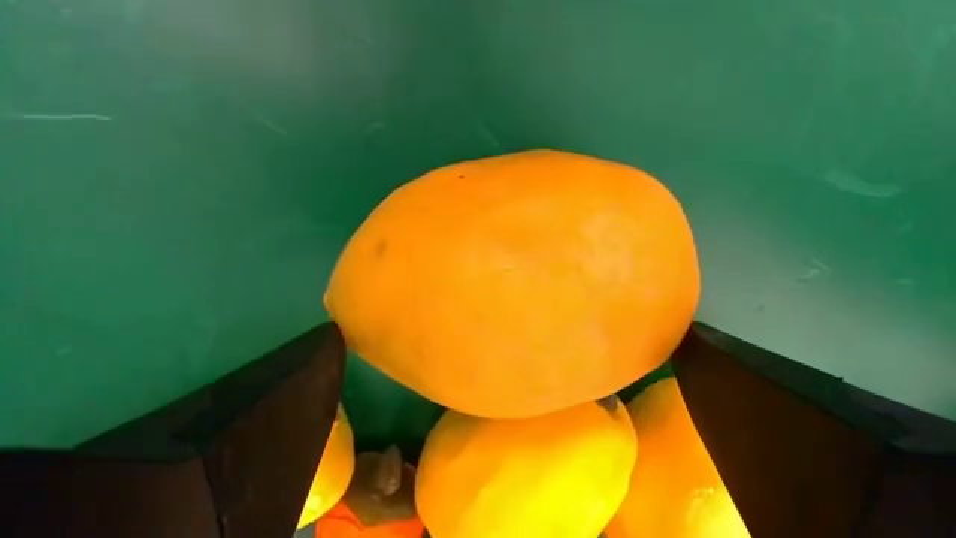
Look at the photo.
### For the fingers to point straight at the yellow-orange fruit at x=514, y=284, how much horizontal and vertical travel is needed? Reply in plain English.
Aiming the tool tip at the yellow-orange fruit at x=514, y=284 without moving forward requires 0.4 centimetres left and 2.3 centimetres up.

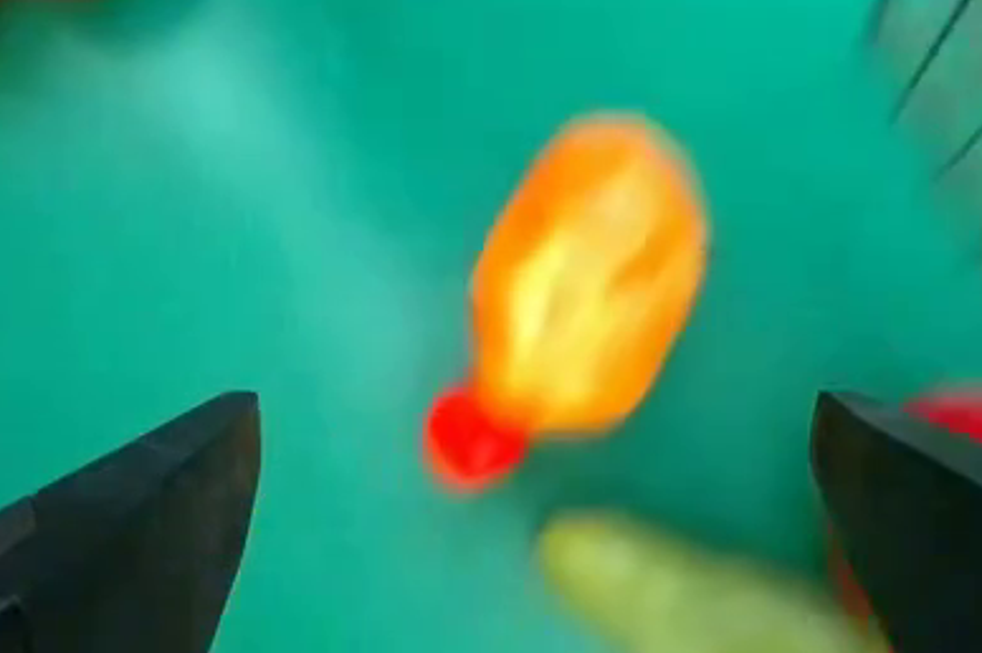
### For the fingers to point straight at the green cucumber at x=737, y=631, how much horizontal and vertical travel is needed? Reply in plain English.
Aiming the tool tip at the green cucumber at x=737, y=631 without moving forward requires 5.9 centimetres right and 10.5 centimetres down.

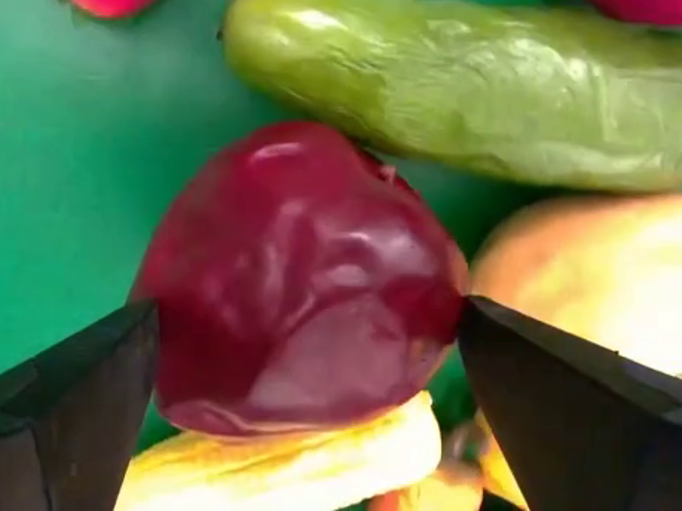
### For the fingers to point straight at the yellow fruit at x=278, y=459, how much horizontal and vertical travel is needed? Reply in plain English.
Aiming the tool tip at the yellow fruit at x=278, y=459 without moving forward requires 0.9 centimetres left and 6.3 centimetres down.

